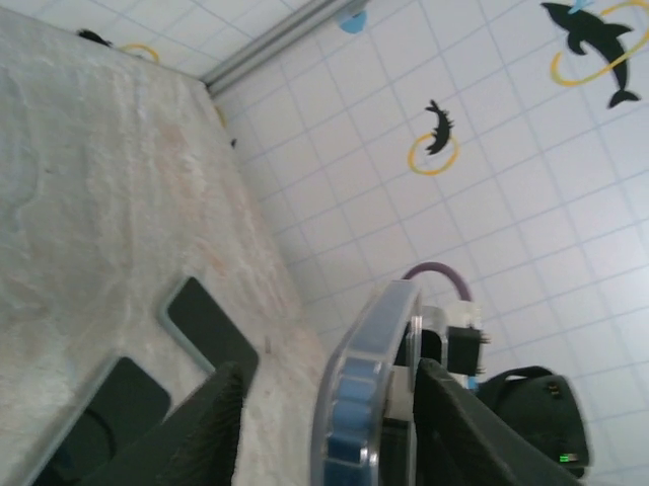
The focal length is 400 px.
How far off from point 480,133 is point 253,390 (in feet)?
1.655

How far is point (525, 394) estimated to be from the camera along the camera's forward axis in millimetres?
257

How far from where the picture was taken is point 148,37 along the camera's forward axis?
54.7 centimetres

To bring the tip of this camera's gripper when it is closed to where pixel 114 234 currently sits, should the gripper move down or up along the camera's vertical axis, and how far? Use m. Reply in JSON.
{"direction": "up", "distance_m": 0.043}

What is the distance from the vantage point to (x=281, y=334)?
0.591 m

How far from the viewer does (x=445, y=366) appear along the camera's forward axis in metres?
0.189

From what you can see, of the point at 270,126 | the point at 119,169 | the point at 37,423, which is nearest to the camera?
the point at 37,423

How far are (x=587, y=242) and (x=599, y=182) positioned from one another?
0.091m

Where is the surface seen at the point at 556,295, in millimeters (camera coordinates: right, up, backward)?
(372, -80, -631)

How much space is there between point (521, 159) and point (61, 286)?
0.619 metres

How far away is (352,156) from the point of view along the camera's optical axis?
689 millimetres

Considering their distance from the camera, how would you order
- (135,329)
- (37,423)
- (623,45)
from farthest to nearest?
(623,45) > (135,329) > (37,423)

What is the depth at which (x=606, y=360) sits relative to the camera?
2.051ft

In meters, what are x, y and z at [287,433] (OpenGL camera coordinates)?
(-0.047, -0.245, -0.513)

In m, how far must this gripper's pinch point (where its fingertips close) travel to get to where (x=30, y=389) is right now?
0.286

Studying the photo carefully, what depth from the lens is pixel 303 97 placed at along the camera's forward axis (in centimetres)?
69.6

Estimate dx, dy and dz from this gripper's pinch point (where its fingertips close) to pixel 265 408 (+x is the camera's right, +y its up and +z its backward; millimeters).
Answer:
(-74, -171, -398)

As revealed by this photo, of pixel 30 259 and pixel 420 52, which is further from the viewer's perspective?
pixel 420 52

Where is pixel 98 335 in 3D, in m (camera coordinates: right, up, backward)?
(-0.193, -0.078, -0.339)

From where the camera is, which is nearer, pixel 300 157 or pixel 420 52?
pixel 420 52

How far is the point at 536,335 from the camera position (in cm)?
65.0

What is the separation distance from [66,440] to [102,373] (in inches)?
2.30

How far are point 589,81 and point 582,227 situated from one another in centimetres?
21.2

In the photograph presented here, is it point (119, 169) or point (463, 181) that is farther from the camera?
point (463, 181)

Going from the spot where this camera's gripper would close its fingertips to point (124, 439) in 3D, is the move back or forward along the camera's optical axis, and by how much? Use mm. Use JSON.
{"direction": "forward", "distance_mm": 216}

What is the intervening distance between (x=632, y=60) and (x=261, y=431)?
0.698 metres

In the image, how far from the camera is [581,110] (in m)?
0.574
